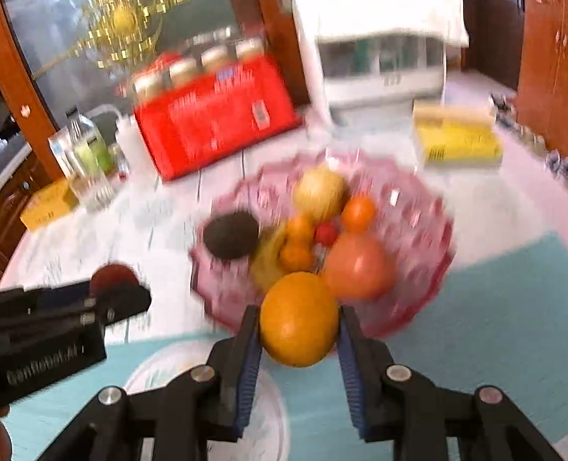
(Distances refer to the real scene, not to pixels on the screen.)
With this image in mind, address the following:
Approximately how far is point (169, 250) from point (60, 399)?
28.2 centimetres

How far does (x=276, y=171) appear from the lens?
0.41 metres

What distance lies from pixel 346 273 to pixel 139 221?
397 millimetres

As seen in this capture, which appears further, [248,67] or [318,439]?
[248,67]

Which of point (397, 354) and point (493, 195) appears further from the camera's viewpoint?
point (493, 195)

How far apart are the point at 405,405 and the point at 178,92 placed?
1.836ft

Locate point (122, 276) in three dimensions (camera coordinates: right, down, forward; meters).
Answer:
(-0.095, 0.027, 0.165)

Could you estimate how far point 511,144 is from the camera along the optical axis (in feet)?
1.46

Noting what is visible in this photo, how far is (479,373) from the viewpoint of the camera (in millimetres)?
232

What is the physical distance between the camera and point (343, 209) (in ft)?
1.17

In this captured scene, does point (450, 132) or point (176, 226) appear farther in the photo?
point (176, 226)

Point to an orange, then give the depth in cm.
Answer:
[299, 318], 10.3 cm

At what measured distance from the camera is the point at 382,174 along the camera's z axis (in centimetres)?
37.1

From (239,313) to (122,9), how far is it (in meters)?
0.68

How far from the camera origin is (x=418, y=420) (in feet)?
0.18

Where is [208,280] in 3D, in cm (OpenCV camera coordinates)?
(-7.7, 5.1, 30.9)

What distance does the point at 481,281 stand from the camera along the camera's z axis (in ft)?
0.97

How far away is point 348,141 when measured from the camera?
0.54 meters
